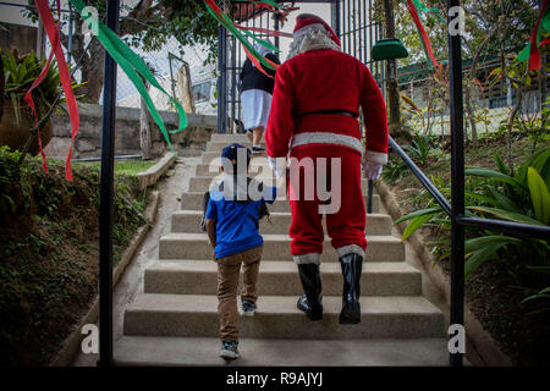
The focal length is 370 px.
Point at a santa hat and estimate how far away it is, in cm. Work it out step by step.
Location: (312, 25)
Opposite edges: (296, 21), (337, 37)
Size in pixels = √((337 − 296)² + (37 − 21)²) = 44 px
Actual size ≈ 26.7 cm
Distance from the camera = focal length × actual size ÷ size in pixels = 370 × 26.7 ÷ 44 = 224.5 cm
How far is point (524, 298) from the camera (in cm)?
197.2
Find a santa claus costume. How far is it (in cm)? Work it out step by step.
Location: (326, 141)
Opposite edges: (319, 18), (341, 321)
Size in pixels = √((341 − 319)² + (321 − 18)²) = 304 px
Actual size ≈ 169.7 cm
Distance from the camera = focal length × actual size ÷ size in pixels = 370 × 169.7 ÷ 304 = 206.5 cm
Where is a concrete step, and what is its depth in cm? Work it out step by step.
Location: (282, 353)
Opposite edges: (114, 351), (446, 353)
Size in pixels = √((446 − 114)² + (353 − 351)²) = 332 px
Actual size ≈ 190.7 cm
Distance from the camera = focal length × actual size ÷ size in pixels = 370 × 190.7 ÷ 332 = 212.5 cm
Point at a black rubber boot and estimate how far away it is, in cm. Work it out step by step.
Location: (351, 288)
Opposite edges: (350, 324), (352, 253)
Size in pixels = √((352 − 350)² + (324 − 253)²) = 71 px
Actual size ≈ 38.1 cm
Distance from the camera = focal length × actual size ÷ size in pixels = 370 × 38.1 ÷ 71 = 198.5 cm
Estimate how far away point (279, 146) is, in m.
2.043
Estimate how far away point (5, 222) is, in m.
2.119
